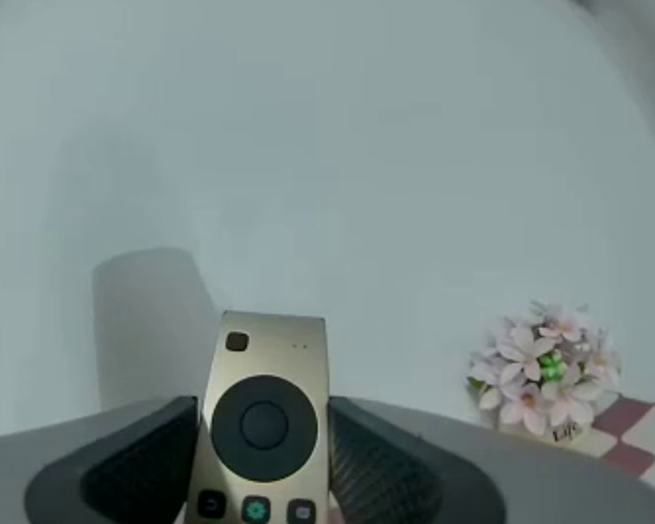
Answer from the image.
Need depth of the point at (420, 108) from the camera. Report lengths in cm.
around 46.6 centimetres
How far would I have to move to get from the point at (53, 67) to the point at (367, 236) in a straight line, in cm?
around 75.3 centimetres
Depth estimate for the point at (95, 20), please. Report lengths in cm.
around 43.0 centimetres
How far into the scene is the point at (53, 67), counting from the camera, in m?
around 0.402 metres
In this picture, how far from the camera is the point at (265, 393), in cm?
around 10.2 centimetres
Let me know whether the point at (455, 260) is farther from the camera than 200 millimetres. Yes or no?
yes
